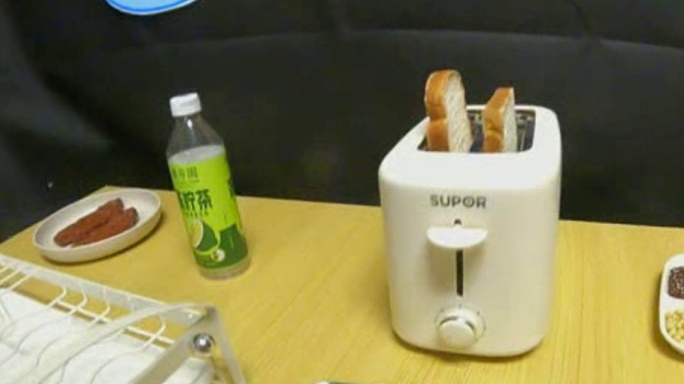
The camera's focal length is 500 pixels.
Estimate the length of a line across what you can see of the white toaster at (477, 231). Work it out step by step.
True span ~ 11.7 cm
Edge pixels: (385, 231), (557, 231)
Span in the image = 557 - 385 = 172 px
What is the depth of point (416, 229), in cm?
32.4
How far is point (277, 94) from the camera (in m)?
0.691
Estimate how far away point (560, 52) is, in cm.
55.7
